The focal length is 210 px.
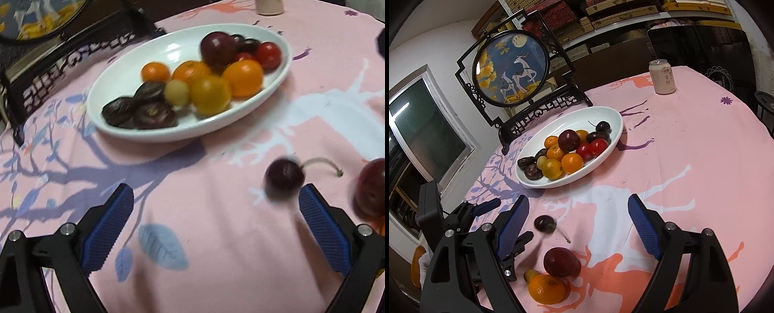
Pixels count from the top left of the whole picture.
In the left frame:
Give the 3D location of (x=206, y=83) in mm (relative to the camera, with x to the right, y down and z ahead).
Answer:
(12, -64, 180)

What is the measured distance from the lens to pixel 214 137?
0.193 m

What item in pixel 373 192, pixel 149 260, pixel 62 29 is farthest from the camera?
pixel 62 29

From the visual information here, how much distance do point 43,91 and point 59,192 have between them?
297mm

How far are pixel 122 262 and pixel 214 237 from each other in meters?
0.072

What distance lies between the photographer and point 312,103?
18.4 cm

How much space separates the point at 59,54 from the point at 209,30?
1.030 ft

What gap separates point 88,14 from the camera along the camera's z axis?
33.96 inches

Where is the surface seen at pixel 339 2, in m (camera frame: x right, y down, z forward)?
(1.083, -1.111, 0.982)

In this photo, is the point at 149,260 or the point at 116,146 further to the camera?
the point at 116,146

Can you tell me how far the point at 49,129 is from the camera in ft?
0.985

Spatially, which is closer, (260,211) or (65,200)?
(260,211)

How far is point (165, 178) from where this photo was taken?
7.09 inches

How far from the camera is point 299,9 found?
358 mm

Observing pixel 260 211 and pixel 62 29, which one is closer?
pixel 260 211

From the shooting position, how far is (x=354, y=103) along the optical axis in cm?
16.6

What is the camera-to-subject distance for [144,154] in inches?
8.03

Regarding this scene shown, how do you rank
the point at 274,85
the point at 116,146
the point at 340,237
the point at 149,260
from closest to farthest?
the point at 340,237 < the point at 149,260 < the point at 274,85 < the point at 116,146

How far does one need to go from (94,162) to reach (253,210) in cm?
16.7

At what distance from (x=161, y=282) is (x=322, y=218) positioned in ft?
0.352

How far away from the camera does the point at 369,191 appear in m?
0.095

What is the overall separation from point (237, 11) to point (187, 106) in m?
0.382

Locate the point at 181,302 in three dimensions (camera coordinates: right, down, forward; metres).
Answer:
(-0.009, 0.095, 0.115)
